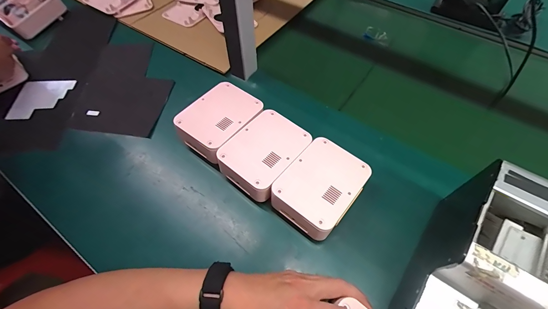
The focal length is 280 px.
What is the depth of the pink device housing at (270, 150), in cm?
44.0
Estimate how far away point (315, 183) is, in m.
0.376
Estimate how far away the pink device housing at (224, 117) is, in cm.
47.2
